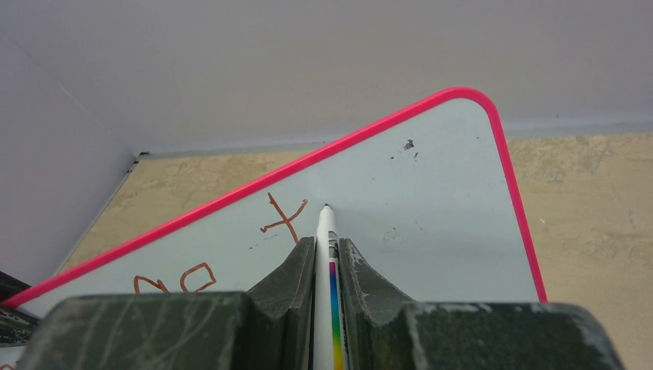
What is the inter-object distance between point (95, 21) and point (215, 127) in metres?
0.260

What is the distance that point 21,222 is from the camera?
0.642 metres

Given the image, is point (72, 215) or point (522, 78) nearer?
point (522, 78)

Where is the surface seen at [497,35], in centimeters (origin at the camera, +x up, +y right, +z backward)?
(19.9, 21.3, -42.6)

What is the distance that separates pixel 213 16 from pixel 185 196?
0.341 meters

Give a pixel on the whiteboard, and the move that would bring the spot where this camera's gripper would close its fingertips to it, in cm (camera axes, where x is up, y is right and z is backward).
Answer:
[431, 193], offset (2.4, 6.0, -4.8)

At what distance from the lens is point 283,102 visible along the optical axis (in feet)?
1.973

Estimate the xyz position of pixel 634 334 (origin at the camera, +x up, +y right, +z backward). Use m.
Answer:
(-0.139, 0.289, -0.316)

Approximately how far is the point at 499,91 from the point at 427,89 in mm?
102

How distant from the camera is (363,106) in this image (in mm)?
569

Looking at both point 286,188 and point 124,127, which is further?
point 124,127

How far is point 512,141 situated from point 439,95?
0.377 meters

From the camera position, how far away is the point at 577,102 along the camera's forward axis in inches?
18.51

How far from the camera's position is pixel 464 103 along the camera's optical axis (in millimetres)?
186

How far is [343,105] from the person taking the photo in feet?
1.893

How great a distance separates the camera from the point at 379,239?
0.660 feet

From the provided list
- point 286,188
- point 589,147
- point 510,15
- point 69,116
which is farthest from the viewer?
point 69,116

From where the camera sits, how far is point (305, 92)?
571mm

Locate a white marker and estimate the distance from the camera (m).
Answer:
(326, 227), 0.157 m
